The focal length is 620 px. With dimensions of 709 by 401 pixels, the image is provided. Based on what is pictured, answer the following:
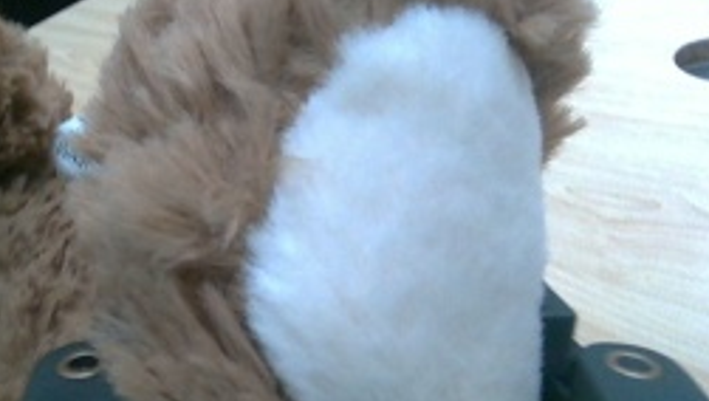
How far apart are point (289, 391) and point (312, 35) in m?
0.038

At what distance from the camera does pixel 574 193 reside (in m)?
0.284

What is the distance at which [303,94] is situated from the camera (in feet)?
0.220

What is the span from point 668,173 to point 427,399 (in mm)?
257

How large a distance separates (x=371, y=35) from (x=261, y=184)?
0.020 metres

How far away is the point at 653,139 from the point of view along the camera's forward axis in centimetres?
30.7

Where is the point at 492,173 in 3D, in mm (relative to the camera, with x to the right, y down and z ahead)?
(15, -3, 69)

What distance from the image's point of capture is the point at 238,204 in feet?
0.213

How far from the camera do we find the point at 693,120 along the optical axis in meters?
0.315

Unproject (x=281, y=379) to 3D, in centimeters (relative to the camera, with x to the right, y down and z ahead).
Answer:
(-0.8, 1.9, 6.3)

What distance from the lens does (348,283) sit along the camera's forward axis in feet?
0.211

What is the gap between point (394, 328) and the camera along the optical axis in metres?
0.065

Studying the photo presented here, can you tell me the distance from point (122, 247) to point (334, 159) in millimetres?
25

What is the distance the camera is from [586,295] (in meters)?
0.239

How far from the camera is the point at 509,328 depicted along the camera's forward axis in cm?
7.0

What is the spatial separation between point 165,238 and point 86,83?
17.67 inches

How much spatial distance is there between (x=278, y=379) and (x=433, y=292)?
1.9cm

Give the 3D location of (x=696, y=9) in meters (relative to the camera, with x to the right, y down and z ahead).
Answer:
(0.201, -0.113, 0.401)
